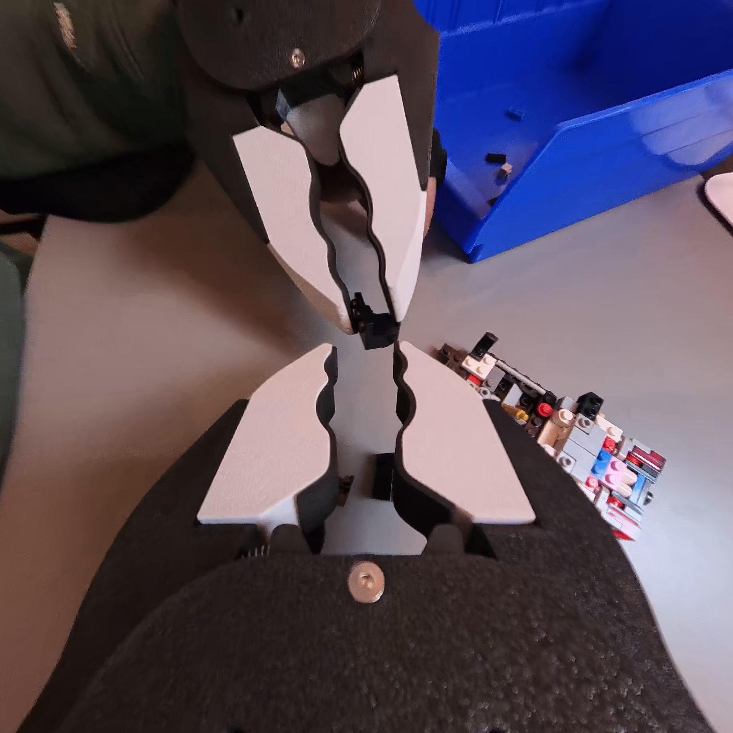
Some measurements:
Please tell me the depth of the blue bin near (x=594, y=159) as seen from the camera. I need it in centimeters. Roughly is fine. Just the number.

17

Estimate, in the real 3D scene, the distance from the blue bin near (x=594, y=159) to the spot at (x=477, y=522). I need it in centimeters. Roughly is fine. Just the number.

21

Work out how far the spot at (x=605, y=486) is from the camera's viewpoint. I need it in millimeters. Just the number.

155

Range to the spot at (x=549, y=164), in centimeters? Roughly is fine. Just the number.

15

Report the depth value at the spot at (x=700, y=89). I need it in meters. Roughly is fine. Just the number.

0.15

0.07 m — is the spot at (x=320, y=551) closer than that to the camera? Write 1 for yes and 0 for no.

0

